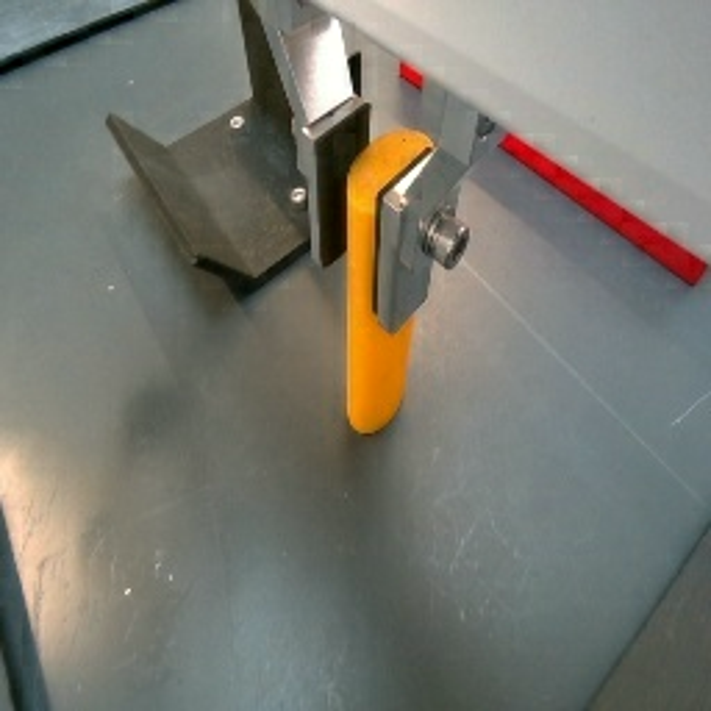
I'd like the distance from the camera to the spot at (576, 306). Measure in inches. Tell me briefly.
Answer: The spot at (576, 306) appears at a camera distance of 9.2in.
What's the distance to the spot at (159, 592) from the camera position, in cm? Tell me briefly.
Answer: The spot at (159, 592) has a depth from the camera of 17.6cm.
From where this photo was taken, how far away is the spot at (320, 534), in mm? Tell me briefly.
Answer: The range from the camera to the spot at (320, 534) is 184mm.
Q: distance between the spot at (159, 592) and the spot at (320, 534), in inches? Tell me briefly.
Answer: The segment joining the spot at (159, 592) and the spot at (320, 534) has a length of 2.7in.
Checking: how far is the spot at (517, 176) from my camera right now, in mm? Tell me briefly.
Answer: The spot at (517, 176) lies at roughly 281mm from the camera.
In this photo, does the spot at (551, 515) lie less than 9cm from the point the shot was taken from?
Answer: no
